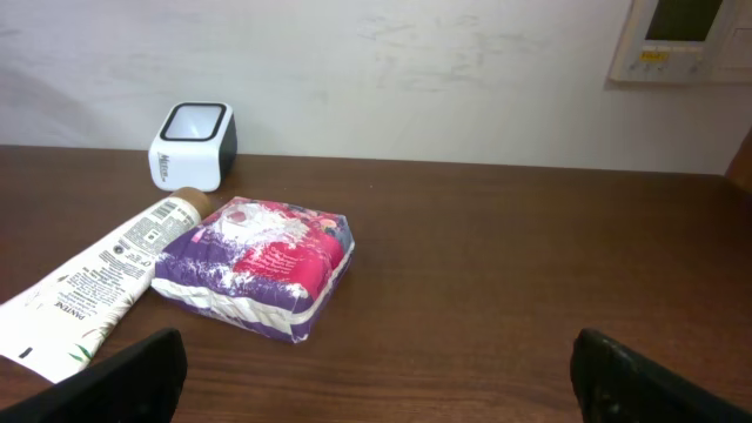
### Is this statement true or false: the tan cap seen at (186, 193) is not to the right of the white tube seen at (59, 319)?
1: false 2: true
1

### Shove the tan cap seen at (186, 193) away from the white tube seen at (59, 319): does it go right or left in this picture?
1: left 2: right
2

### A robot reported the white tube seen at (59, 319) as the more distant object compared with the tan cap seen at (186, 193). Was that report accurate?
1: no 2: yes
1

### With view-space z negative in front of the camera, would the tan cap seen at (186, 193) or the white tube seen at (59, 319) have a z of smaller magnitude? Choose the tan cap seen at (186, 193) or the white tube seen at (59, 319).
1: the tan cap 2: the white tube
2

